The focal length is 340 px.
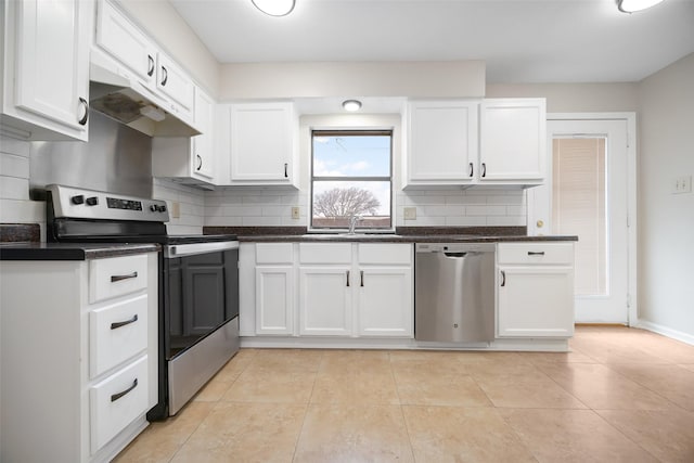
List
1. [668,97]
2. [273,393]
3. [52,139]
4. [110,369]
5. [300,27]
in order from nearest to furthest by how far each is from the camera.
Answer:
[110,369] → [52,139] → [273,393] → [300,27] → [668,97]

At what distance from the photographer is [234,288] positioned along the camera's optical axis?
2590 millimetres

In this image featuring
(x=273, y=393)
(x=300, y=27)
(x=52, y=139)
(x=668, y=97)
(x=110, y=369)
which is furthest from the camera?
(x=668, y=97)

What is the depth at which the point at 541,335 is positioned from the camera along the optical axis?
2586 millimetres

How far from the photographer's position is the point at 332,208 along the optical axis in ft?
11.2

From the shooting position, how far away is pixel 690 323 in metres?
2.88

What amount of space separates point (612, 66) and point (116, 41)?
3820mm

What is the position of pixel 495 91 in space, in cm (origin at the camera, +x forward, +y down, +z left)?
(340, -140, -148)

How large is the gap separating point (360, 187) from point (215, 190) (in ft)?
4.61

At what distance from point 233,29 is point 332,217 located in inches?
68.8

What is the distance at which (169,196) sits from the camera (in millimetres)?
2691

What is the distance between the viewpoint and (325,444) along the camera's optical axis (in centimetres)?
147

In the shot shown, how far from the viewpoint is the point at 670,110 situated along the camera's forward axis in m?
3.04

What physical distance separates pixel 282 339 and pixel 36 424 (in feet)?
5.48

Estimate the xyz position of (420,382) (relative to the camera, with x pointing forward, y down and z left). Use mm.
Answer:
(2074, 918, -446)

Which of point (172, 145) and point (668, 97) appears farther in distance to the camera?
point (668, 97)

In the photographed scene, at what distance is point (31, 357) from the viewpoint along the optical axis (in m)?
1.15

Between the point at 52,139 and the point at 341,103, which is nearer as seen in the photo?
the point at 52,139

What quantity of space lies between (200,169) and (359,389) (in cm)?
196

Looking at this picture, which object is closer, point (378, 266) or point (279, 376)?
point (279, 376)

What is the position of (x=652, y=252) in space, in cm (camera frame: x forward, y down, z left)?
(323, 20, -289)

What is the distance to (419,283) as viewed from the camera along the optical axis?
261 centimetres

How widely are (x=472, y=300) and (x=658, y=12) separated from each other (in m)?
2.36
